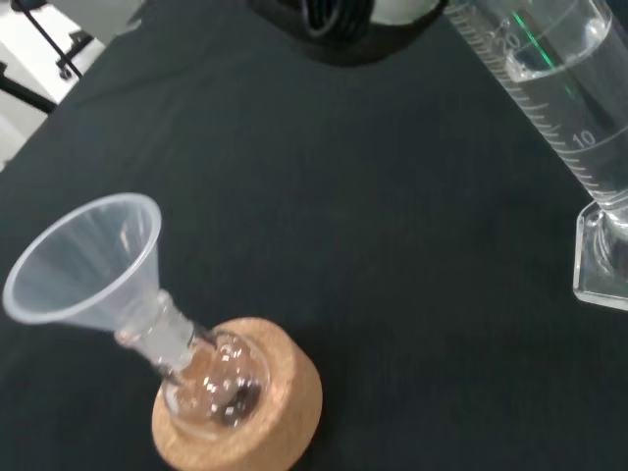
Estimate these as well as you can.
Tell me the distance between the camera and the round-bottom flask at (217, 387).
0.254 metres
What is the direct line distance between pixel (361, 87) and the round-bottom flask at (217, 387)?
0.290 metres
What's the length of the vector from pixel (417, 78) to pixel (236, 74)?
0.214 metres
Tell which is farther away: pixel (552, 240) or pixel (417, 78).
pixel (417, 78)
